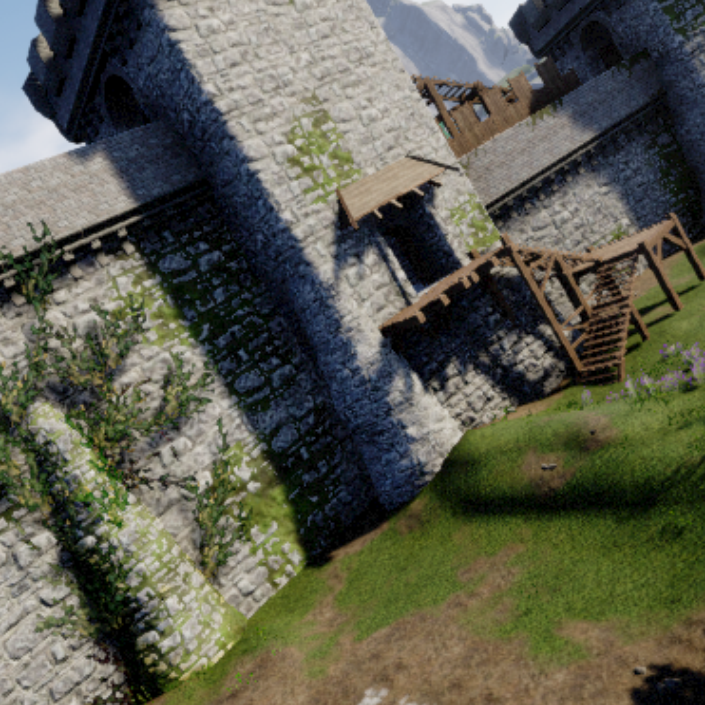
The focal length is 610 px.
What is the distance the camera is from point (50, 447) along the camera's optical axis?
56.5 feet

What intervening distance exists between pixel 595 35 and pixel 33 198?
34952mm

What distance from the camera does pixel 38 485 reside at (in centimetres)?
1701

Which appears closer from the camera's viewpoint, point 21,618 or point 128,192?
point 21,618

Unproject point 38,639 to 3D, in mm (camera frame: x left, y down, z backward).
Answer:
(8863, 8080, -16406)

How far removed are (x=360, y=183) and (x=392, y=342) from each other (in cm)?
621

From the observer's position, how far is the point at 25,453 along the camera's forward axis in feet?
55.9

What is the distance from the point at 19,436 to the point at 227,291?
8.61m

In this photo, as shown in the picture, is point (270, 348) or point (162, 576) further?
point (270, 348)

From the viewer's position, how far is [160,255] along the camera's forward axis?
68.9ft

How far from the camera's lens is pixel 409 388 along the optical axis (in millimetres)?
21430

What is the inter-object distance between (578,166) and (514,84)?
17.5 ft

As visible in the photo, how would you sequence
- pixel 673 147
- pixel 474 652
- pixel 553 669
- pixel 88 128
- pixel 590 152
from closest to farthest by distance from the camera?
1. pixel 553 669
2. pixel 474 652
3. pixel 88 128
4. pixel 590 152
5. pixel 673 147

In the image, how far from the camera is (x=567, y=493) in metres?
17.0

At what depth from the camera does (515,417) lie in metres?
23.2

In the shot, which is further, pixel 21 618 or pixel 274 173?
pixel 274 173

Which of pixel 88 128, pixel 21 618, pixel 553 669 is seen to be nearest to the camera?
pixel 553 669

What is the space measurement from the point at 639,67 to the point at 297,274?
24.8m

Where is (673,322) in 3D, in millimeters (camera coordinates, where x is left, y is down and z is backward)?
(-12597, -1201, -25251)

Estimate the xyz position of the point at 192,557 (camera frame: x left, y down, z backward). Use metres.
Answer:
(5.24, 6.67, -19.35)

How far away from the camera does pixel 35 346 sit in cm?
1773

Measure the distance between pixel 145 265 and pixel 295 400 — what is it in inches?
288

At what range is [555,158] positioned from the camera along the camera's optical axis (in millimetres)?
31443
